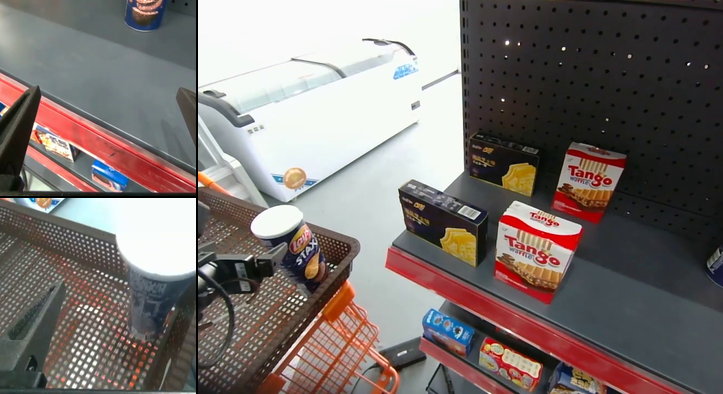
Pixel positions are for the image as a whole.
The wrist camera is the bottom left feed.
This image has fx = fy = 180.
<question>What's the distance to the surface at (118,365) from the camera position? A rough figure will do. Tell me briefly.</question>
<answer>Looking through the camera, the surface at (118,365) is about 0.30 meters away.</answer>
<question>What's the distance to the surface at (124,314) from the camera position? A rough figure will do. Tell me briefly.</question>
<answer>Looking through the camera, the surface at (124,314) is about 0.33 meters away.</answer>
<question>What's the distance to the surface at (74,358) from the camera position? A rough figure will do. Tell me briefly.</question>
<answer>Looking through the camera, the surface at (74,358) is about 0.32 meters away.</answer>
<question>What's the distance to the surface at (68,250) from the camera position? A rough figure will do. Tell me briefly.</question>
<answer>Looking through the camera, the surface at (68,250) is about 0.41 meters away.</answer>
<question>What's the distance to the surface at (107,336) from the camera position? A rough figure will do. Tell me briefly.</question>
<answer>Looking through the camera, the surface at (107,336) is about 0.32 meters away.</answer>
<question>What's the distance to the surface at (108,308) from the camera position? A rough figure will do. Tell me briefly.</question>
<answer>Looking through the camera, the surface at (108,308) is about 0.35 meters away.</answer>
